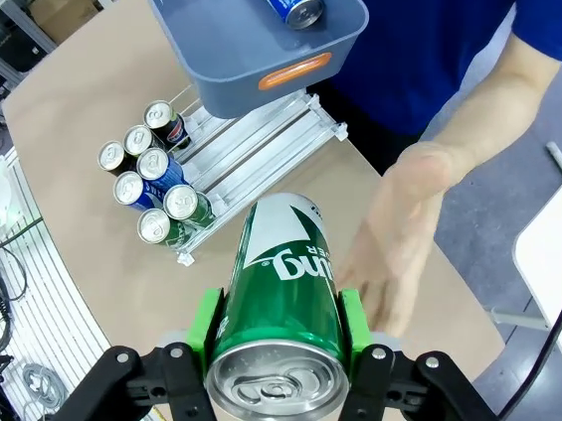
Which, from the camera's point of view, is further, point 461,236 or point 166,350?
point 461,236

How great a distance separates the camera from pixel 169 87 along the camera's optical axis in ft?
2.278

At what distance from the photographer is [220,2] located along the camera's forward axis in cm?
40.5

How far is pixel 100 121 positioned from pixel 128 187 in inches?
11.40

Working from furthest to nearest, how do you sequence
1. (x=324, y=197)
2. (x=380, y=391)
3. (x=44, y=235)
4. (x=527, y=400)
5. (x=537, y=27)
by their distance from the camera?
(x=527, y=400) → (x=44, y=235) → (x=324, y=197) → (x=537, y=27) → (x=380, y=391)

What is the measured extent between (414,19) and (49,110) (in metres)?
0.799

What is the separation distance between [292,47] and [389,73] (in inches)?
8.69

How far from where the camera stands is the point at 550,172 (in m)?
1.463

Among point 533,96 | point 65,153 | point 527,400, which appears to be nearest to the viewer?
point 533,96

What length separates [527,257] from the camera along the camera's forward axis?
1.933ft

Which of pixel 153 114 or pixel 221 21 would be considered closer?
pixel 221 21

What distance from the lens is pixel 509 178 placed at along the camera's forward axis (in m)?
1.484

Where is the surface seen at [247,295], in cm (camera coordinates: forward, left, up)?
(12.5, 1.2, -3.0)

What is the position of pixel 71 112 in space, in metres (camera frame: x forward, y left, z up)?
(0.707, 0.483, 0.227)

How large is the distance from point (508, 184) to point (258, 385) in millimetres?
1769

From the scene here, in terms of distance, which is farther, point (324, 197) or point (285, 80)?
point (324, 197)

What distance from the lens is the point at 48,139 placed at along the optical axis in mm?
701

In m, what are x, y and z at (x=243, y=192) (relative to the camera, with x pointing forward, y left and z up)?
(0.639, 0.068, 0.033)

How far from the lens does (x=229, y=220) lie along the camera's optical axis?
2.089 ft

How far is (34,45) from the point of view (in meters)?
1.501

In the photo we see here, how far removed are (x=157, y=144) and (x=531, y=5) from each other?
0.590m

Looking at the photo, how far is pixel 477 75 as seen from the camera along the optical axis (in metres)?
1.573

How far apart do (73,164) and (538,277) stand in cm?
100.1
